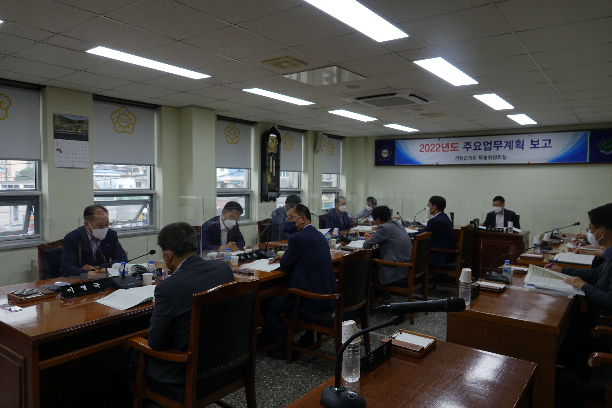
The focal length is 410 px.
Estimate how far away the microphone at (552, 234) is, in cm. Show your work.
Edges: (541, 249), (577, 221)
Real size across the line of sight ≈ 48.5 cm
Size in pixels = sqrt((577 - 541)^2 + (249 - 221)^2) = 46 px
Depth = focal length * real size / size in pixels = 410 * 48.5 / 46 = 432.3 cm
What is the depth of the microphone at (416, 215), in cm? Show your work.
Edges: (424, 207), (413, 224)
Real size across the line of sight ≈ 28.5 cm
Size in pixels = sqrt((424 - 413)^2 + (224 - 207)^2) = 20 px
Depth = focal length * real size / size in pixels = 410 * 28.5 / 20 = 584.2 cm
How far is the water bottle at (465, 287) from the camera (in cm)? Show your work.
Edges: (468, 267), (467, 307)
Real size across the line of sight ≈ 21.9 cm
Size in pixels = sqrt((468 - 467)^2 + (307 - 267)^2) = 40 px
Depth = focal length * real size / size in pixels = 410 * 21.9 / 40 = 224.5 cm
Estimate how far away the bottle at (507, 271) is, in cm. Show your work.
Edges: (509, 260), (510, 283)
Real size across the line of sight ≈ 16.0 cm
Size in pixels = sqrt((510 - 509)^2 + (283 - 260)^2) = 23 px
Depth = focal length * real size / size in pixels = 410 * 16.0 / 23 = 285.2 cm
